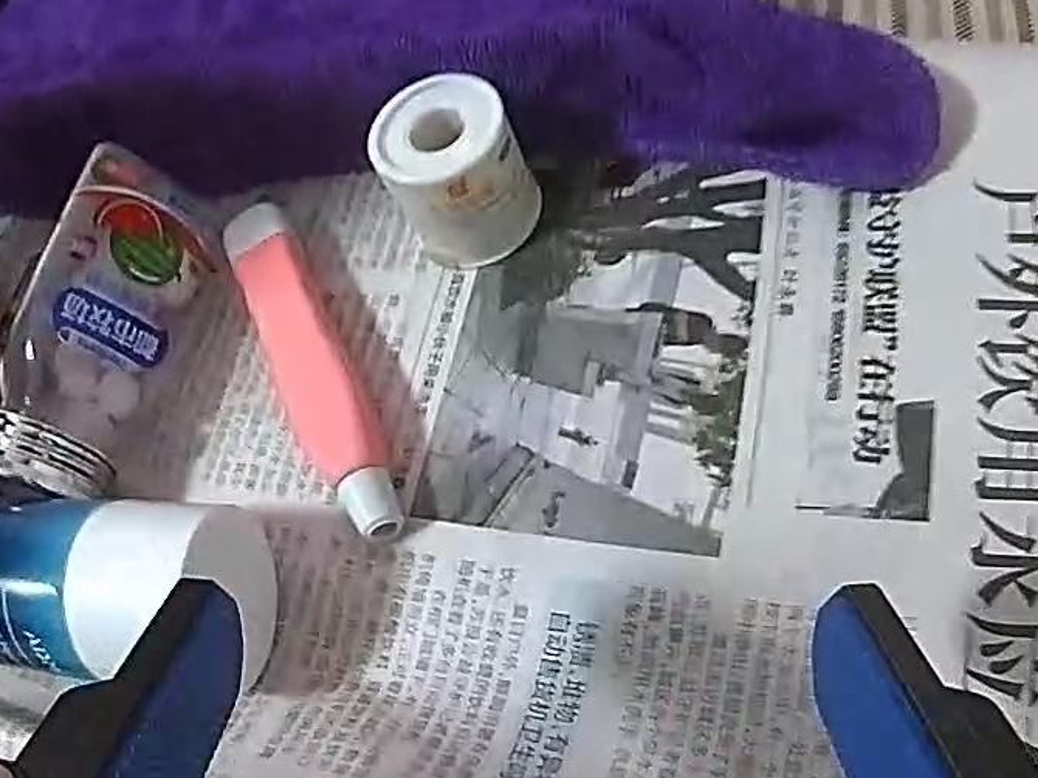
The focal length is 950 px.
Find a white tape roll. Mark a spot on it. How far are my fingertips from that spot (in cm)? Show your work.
Where the fingertips would meet: pixel (536, 608), depth ≈ 12.9 cm
White tape roll: pixel (443, 143), depth ≈ 19.4 cm
Ahead = object depth - fingertip depth = 19.4 - 12.9 = 6.5 cm
Right of the fingertips ≈ -1.9 cm
Down from the fingertips ≈ -7.9 cm
Total distance = √(ahead² + right² + down²) = √(6.5² + (-1.9)² + (-7.9)²) = 10.4 cm
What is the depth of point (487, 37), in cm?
18.4
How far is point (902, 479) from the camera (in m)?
0.157
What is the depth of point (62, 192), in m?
0.241
